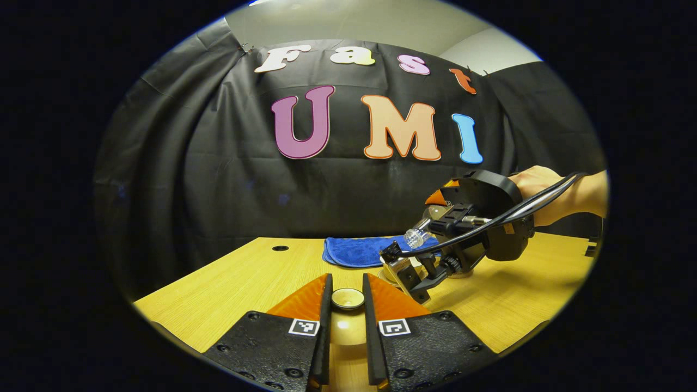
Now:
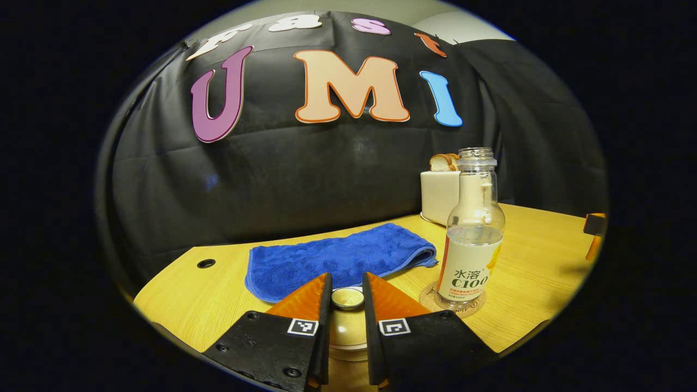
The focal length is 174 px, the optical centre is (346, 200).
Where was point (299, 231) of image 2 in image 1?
[352, 233]
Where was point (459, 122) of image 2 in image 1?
[480, 159]
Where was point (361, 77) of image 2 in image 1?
[408, 123]
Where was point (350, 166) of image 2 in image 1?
[396, 191]
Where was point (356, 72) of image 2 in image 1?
[405, 118]
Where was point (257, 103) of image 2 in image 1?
[333, 135]
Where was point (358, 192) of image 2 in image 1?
[399, 210]
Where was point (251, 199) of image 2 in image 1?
[322, 206]
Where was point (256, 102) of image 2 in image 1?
[332, 135]
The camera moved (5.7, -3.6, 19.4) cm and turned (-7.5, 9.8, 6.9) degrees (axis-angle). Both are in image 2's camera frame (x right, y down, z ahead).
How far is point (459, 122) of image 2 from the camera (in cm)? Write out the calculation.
Same point in image 1: (480, 159)
Lens distortion: too large to triangulate
Estimated depth: about 52.7 cm
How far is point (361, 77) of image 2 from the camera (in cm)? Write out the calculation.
Same point in image 1: (408, 123)
Lens distortion: too large to triangulate
Estimated depth: about 40.6 cm
